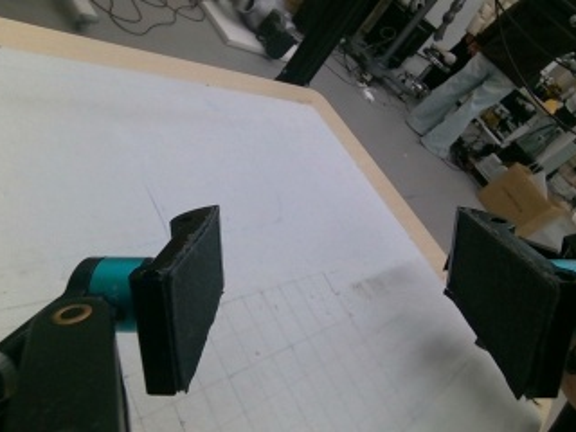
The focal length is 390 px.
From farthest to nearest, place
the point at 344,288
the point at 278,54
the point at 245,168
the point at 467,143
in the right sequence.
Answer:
the point at 467,143
the point at 278,54
the point at 245,168
the point at 344,288

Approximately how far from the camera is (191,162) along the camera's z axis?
0.362m

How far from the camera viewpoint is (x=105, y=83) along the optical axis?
0.365 meters

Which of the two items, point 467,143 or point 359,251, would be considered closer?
point 359,251

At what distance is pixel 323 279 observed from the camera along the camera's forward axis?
1.195 feet

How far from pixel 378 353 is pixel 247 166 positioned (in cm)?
22.3

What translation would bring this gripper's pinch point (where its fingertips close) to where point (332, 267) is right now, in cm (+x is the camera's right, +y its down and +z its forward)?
(3.1, 4.3, 27.1)

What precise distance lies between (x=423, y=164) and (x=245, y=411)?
9.165 feet

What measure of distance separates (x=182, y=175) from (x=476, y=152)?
360.0 cm

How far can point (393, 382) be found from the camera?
332 mm

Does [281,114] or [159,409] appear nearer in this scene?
[159,409]

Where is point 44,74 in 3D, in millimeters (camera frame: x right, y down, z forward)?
(-203, -118, 329)

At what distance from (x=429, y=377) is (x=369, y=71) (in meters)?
3.381

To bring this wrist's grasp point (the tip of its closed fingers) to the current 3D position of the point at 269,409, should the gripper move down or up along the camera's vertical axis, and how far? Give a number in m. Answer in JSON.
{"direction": "down", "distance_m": 0.118}

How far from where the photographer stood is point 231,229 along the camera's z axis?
0.338m

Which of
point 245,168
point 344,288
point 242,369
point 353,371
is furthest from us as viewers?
point 245,168

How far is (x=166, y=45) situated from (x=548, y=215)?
2639mm

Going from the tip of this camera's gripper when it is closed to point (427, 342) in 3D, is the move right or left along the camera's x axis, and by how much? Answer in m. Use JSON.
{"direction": "right", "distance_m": 0.130}

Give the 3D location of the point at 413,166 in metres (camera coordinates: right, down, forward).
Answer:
(0.858, -0.339, 2.652)

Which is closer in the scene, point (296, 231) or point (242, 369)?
point (242, 369)

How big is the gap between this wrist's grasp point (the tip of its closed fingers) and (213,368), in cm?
17.3

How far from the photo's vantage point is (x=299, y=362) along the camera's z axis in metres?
0.289

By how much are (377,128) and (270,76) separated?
893 mm

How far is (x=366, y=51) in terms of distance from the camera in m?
3.457

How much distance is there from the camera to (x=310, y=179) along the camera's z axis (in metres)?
0.468

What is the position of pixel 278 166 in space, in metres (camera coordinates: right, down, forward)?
(-0.011, -0.056, 0.443)

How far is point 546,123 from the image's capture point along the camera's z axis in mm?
3392
